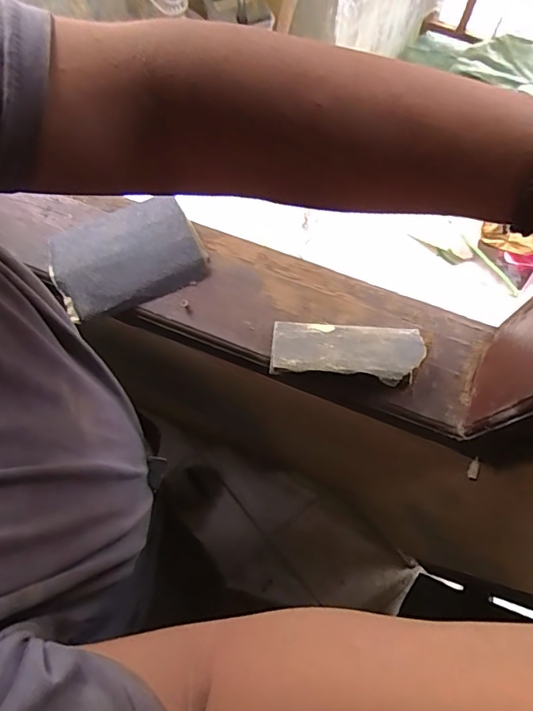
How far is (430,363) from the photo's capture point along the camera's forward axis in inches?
19.15

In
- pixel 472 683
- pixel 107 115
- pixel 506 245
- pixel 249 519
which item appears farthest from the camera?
pixel 506 245

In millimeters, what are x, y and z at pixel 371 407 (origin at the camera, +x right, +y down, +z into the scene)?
(104, 51, 485)

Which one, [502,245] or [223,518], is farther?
[502,245]

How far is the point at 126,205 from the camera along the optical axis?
0.562 meters

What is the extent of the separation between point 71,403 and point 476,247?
1331 millimetres

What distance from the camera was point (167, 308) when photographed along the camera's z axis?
513mm

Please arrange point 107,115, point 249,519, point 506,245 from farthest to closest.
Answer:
point 506,245, point 249,519, point 107,115

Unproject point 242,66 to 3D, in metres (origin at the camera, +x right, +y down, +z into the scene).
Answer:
(-0.010, -0.122, 0.207)

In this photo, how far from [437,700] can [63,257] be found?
0.506 meters

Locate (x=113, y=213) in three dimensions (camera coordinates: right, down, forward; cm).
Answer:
(-17.4, -16.2, 55.8)

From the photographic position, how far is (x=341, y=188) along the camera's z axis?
0.227m

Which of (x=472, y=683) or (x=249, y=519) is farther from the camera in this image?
(x=249, y=519)

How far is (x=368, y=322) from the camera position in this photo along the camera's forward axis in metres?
0.495

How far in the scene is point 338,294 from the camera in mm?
514

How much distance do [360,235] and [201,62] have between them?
1.418m

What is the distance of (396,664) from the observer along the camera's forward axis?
0.200m

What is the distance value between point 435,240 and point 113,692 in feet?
4.783

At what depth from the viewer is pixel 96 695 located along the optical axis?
0.185 metres

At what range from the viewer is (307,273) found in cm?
52.9

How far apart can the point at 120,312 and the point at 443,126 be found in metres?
0.399

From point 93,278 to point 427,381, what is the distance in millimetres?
358
